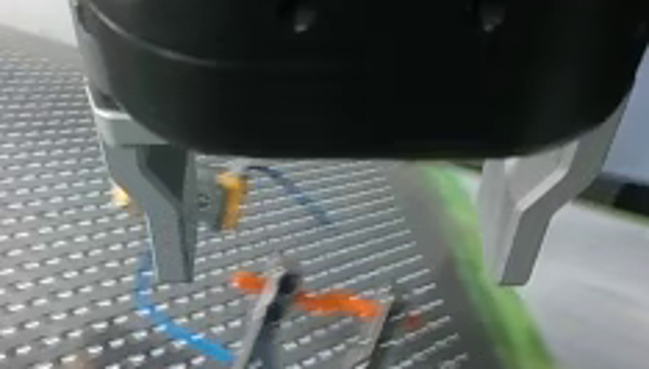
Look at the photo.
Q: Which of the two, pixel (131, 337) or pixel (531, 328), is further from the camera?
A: pixel (531, 328)
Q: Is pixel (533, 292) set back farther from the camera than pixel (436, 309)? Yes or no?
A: yes
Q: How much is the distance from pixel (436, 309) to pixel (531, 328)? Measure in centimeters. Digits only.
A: 7.0
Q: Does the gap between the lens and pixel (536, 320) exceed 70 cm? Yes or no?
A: no
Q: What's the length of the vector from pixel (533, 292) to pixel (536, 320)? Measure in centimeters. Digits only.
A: 4.7
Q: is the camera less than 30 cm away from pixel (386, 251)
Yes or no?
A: no
